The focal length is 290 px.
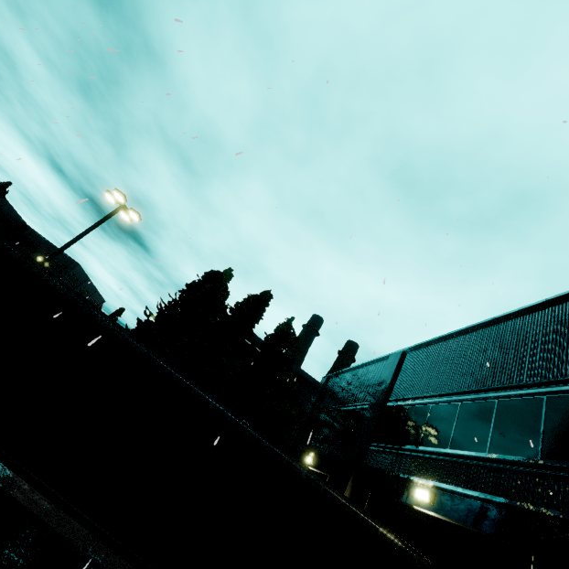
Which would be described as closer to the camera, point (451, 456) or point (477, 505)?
point (477, 505)

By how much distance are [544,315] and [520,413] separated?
9.08ft

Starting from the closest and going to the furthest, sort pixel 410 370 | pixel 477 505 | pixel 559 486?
pixel 559 486
pixel 477 505
pixel 410 370

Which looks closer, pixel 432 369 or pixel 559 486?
pixel 559 486

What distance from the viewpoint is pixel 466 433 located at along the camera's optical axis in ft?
24.9

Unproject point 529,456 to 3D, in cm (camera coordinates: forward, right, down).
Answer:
(592, 492, 347)

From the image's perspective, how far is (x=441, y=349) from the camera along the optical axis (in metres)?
10.7

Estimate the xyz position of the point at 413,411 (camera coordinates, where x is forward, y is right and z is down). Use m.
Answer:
(10.05, 4.39, 4.34)

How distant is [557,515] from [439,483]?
99.4 inches

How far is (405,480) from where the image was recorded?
8061 mm

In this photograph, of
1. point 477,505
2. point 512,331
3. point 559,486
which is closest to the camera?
point 559,486

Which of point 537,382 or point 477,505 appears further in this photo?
point 537,382

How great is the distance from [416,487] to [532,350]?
15.0 feet

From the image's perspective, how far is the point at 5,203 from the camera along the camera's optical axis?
6282cm

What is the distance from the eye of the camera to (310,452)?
1412 centimetres

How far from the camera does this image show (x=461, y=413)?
8159mm

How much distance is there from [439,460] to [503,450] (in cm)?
166

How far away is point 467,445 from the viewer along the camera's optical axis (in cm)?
732

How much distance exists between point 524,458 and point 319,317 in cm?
4573

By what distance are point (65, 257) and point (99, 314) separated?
265ft

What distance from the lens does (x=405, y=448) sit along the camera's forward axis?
8978 mm

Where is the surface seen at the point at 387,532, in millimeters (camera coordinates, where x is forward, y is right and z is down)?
(5677, 1986, 4808)

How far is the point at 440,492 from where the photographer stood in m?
6.98
